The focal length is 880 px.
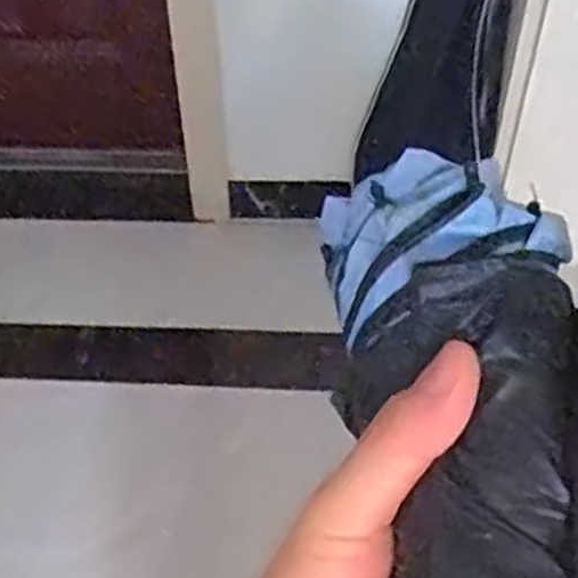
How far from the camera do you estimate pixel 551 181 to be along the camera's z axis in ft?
4.387

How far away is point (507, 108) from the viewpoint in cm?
128.5

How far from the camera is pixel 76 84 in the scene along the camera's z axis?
153.4 centimetres

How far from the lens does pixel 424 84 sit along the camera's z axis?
1.323 metres

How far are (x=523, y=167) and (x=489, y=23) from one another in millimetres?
205

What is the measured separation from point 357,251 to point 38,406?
3.546 feet

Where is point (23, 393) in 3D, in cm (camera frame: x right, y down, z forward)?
(-39.6, 15.8, 127.5)

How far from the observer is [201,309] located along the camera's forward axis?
1.852 m

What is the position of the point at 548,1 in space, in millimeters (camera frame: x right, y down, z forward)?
(320, -347, 1180)

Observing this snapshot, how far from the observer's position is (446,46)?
1.290 m

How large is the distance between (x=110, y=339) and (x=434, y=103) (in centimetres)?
61.2

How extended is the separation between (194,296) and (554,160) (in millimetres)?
799

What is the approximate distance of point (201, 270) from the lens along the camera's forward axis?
1.805 meters

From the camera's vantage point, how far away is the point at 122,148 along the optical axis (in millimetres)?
1620

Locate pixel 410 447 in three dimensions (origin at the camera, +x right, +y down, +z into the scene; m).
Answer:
(0.033, 0.044, 0.238)

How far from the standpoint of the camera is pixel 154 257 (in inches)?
68.69

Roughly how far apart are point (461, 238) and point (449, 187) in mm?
16
